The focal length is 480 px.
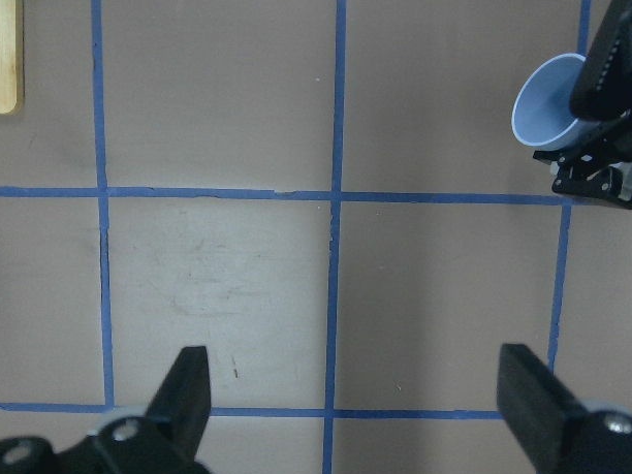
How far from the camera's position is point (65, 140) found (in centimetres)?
49.3

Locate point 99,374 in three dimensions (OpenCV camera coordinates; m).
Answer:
(-0.236, 0.150, 0.527)

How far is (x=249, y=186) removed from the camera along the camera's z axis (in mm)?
500

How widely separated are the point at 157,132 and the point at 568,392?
461mm

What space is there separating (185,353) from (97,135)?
0.422 m

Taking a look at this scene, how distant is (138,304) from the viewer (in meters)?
0.516

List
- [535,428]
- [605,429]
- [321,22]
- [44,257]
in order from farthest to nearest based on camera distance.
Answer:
[44,257] > [321,22] > [535,428] > [605,429]

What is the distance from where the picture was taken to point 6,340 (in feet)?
1.710

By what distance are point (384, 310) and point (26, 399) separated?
0.405 m

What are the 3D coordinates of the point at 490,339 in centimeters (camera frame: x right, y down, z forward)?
(18.9, 11.1, 52.2)

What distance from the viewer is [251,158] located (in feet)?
1.626

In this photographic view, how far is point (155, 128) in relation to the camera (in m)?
0.491

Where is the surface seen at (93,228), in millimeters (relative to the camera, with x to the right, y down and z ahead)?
(-232, -9, 505)

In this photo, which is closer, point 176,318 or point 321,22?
point 321,22

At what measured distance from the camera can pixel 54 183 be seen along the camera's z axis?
498mm

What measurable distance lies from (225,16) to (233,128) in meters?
0.109

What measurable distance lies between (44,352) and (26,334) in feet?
0.092

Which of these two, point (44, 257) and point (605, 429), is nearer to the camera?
point (605, 429)

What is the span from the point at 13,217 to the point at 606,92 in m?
0.546

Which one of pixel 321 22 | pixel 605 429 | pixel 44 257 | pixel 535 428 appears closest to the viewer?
pixel 605 429

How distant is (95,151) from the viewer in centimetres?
49.4

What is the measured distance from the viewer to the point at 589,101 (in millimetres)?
326

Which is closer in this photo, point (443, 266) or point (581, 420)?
point (581, 420)
